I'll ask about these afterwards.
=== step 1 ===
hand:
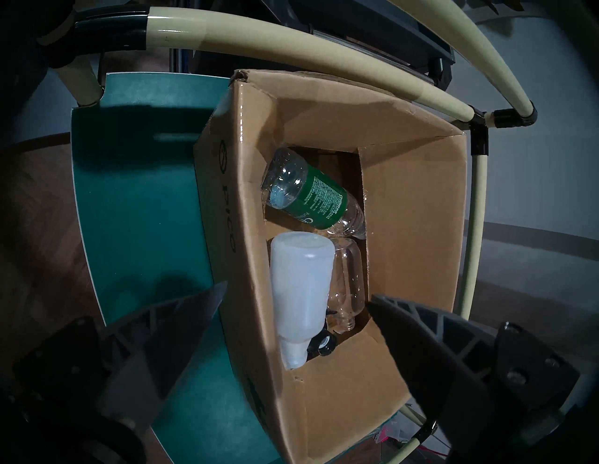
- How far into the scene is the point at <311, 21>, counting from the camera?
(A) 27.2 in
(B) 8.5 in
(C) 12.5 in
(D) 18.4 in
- (B)
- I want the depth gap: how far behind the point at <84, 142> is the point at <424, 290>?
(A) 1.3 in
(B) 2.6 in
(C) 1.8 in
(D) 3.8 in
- (D)
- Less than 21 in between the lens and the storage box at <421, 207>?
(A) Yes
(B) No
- (A)
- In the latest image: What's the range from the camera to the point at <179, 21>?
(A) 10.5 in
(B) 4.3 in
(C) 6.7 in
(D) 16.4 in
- (B)
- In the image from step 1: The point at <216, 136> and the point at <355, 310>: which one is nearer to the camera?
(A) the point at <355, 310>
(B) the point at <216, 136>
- (B)
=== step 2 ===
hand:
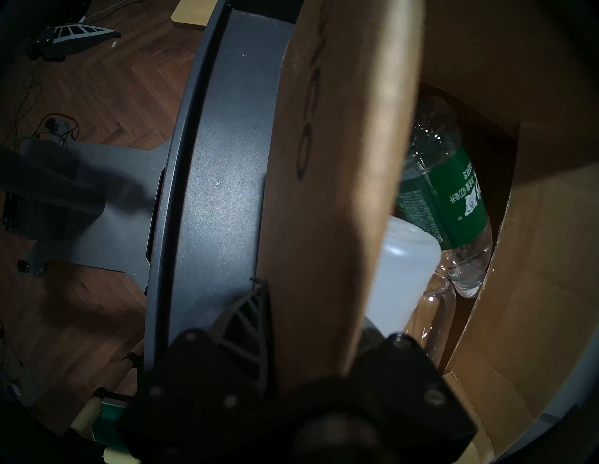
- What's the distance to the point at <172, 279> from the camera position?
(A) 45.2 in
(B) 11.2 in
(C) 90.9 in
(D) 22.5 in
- (B)
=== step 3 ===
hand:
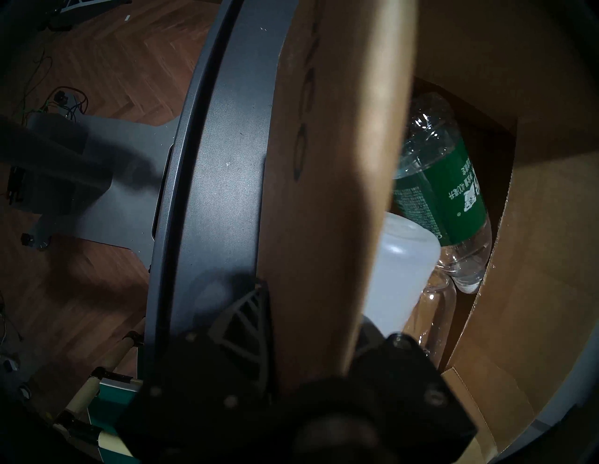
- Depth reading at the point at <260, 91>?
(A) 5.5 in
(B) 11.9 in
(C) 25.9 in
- (B)
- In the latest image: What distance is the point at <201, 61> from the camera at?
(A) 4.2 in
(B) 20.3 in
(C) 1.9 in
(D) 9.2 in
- (D)
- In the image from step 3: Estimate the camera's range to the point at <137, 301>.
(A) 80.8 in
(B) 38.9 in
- (B)
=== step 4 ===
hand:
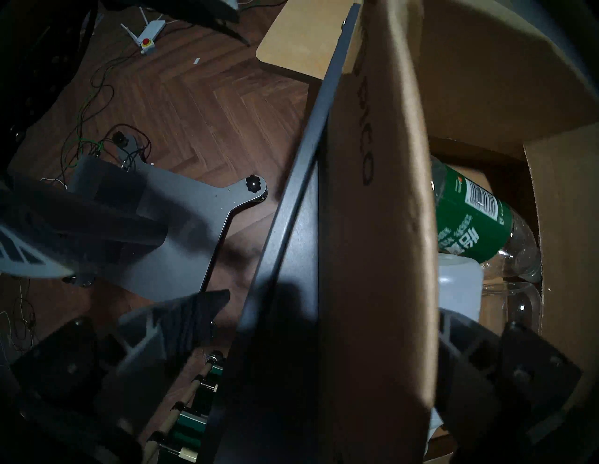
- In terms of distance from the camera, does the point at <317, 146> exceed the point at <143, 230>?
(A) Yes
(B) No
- (B)
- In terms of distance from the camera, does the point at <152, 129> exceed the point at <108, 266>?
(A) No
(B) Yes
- (B)
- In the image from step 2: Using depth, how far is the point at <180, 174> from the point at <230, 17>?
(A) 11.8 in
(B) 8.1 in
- (A)
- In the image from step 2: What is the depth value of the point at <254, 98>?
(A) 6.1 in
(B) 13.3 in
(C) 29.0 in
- (B)
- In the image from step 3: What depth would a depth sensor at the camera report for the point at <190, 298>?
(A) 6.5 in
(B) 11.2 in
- (B)
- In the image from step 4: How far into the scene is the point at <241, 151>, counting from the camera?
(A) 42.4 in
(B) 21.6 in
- (A)
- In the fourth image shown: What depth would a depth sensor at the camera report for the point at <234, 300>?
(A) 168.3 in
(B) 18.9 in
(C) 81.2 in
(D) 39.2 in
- (D)
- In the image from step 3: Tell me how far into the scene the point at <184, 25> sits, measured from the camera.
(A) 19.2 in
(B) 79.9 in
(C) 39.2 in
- (C)
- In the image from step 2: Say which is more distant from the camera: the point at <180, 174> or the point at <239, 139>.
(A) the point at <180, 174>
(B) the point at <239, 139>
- (B)
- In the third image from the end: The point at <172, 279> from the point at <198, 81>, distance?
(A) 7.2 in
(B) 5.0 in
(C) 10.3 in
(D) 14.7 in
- (C)
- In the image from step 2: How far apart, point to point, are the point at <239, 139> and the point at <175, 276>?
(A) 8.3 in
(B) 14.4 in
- (A)
